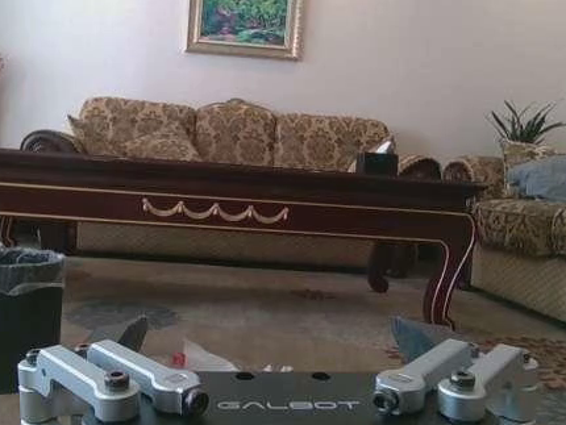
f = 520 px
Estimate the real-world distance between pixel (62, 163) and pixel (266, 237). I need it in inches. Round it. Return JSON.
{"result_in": 54}
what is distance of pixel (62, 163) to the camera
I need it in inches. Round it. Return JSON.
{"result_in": 60}
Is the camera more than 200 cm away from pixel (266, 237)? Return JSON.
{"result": true}
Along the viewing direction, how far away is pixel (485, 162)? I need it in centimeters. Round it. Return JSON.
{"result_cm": 260}
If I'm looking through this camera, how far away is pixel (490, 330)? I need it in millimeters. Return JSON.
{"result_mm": 1834}
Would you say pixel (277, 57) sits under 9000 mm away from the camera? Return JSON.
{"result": true}
